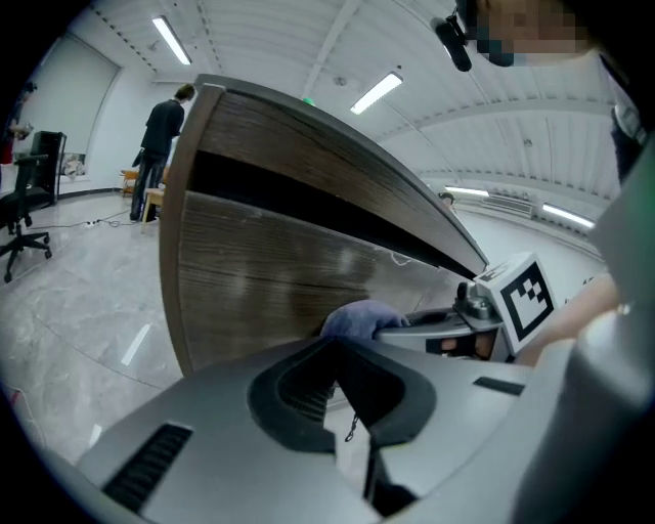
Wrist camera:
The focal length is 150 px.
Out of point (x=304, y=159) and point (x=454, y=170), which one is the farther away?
Point (x=454, y=170)
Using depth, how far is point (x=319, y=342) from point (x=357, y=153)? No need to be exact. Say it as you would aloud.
Sixteen centimetres
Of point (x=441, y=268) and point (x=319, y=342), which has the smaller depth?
Point (x=319, y=342)
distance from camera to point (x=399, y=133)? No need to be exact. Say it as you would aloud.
Two hundred forty-one centimetres
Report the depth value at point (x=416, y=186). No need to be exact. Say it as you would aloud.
Sixteen centimetres
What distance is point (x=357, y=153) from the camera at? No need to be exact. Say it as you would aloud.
Twelve centimetres
